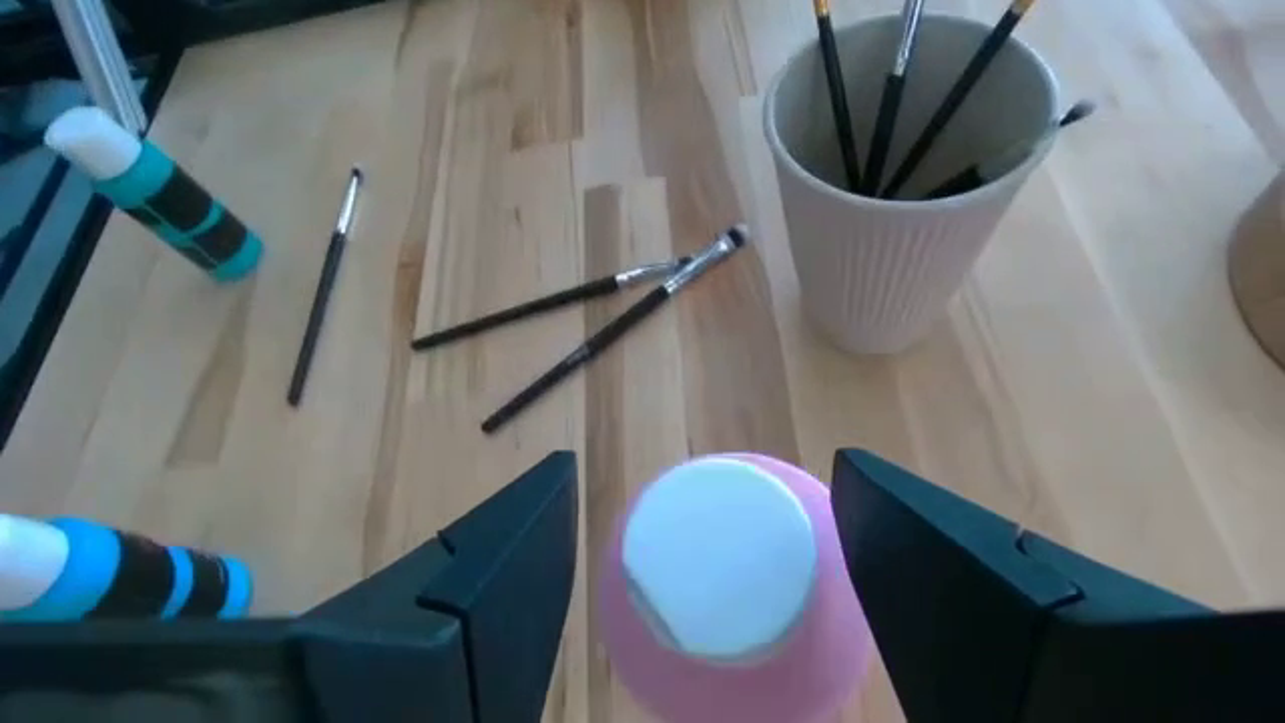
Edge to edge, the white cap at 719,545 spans 27 mm.
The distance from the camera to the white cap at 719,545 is 89 mm.
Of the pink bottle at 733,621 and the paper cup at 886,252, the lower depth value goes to the pink bottle.
